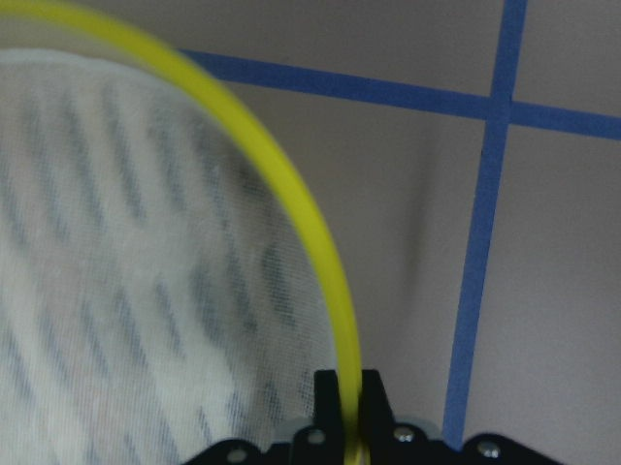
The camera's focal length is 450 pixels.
The distance from the camera to the surface at (95, 387) minus the distance to the surface at (385, 399) comes out to 4.0cm.
The z-distance from the camera to the surface at (327, 50) is 18.4cm.
In the real scene, the surface at (327, 50) and the surface at (385, 399) are separated by 13.5cm, point to point.
The z-distance from the camera to the surface at (183, 317) is 17.5cm.
The surface at (515, 308) is at a depth of 19.6cm.
